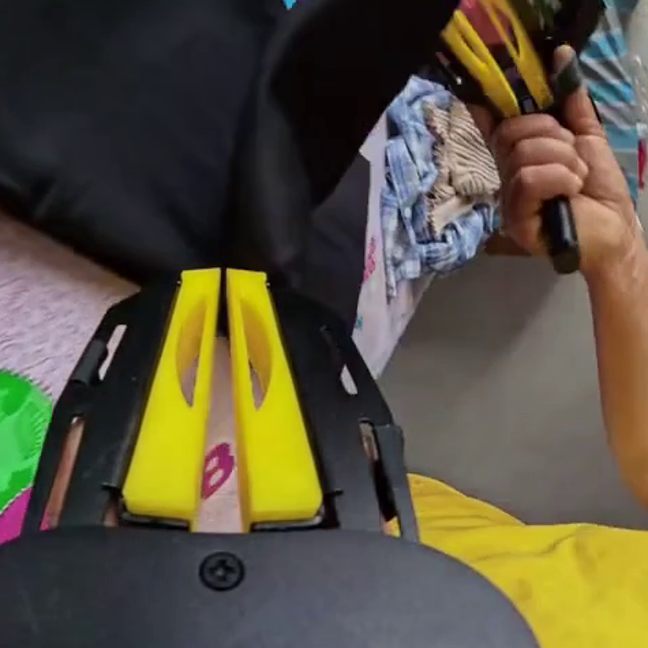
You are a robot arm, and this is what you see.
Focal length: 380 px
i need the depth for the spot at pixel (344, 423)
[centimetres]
8.3 centimeters.
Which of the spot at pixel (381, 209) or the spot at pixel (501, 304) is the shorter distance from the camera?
The spot at pixel (381, 209).
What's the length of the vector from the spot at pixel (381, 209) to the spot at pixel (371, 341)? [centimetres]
20.6 centimeters.
